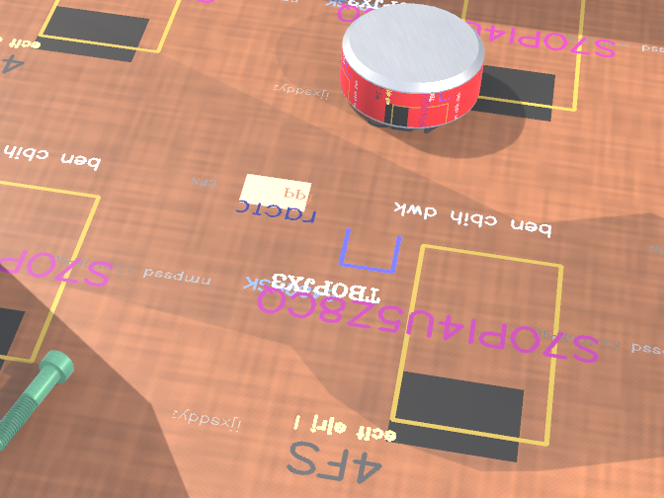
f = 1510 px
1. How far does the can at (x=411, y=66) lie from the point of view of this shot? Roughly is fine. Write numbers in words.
Eighty-eight centimetres.
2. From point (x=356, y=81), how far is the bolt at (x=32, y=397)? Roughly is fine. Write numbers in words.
Twenty-eight centimetres.
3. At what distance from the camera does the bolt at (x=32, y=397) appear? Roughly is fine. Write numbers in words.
Seventy-two centimetres.
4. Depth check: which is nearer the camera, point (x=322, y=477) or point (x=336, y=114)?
Point (x=322, y=477).
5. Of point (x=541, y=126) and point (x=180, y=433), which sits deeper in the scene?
Point (x=541, y=126).
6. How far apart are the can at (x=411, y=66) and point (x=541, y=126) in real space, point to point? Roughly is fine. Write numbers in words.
Nine centimetres.
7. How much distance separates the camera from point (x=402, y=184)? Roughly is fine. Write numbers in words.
Eighty-six centimetres.
